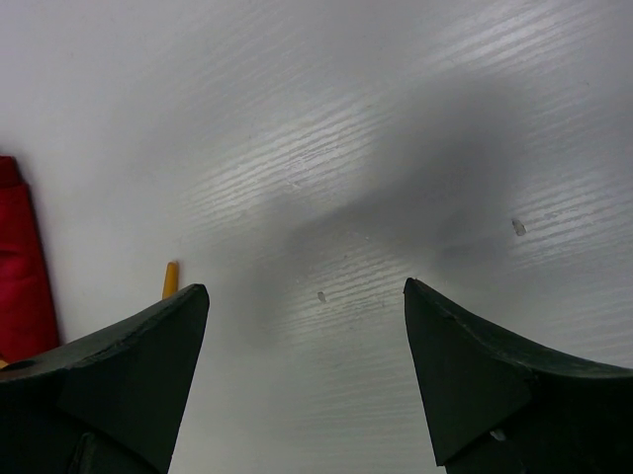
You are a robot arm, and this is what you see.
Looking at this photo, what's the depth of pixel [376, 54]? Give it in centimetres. About 14.5 centimeters.
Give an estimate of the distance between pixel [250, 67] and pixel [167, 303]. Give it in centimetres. About 10.4 centimeters.
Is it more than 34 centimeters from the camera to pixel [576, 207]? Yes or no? No.
